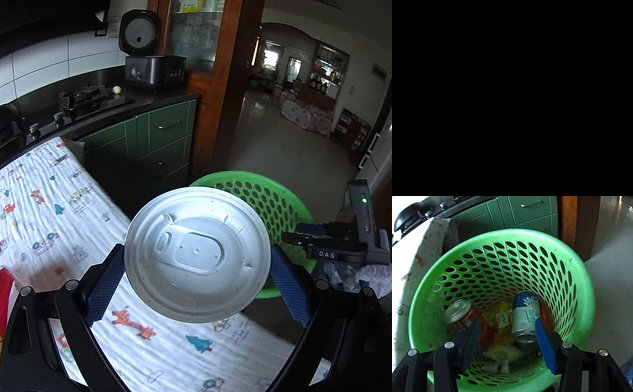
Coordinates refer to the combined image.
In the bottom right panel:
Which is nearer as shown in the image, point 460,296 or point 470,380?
point 470,380

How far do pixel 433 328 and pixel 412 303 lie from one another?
0.189 ft

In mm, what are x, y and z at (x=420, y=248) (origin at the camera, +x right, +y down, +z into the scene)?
(-255, -124, 280)

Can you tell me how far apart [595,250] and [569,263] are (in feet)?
4.423

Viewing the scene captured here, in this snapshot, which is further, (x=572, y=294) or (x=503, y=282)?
(x=503, y=282)

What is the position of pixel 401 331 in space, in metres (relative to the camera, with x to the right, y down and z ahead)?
(-0.171, 0.061, 0.141)

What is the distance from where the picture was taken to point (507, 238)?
0.229 m

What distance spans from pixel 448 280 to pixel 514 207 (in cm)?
60.0

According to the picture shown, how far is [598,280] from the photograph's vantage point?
0.961 m

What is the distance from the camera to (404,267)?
0.233 meters

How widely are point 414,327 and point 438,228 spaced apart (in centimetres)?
46.5

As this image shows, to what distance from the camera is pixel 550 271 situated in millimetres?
227

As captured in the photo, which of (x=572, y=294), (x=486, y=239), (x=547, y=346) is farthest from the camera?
(x=486, y=239)

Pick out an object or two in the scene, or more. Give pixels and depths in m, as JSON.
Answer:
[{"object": "red can", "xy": [459, 313], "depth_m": 0.232}, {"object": "wooden door post", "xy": [580, 196], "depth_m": 0.531}, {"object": "blue can", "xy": [525, 313], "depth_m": 0.268}, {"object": "basket", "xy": [585, 291], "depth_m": 0.127}]

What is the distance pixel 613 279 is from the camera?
0.925 metres

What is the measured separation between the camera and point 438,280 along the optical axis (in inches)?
8.88

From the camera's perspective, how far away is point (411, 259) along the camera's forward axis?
24.2 cm

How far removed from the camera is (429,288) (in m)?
0.207
